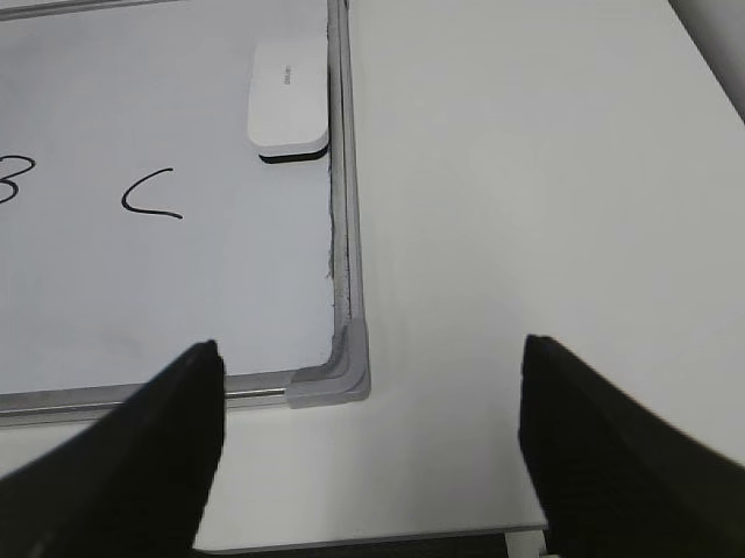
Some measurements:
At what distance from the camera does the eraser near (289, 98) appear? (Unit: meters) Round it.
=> 0.44 m.
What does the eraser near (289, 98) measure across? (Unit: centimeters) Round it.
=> 6 cm
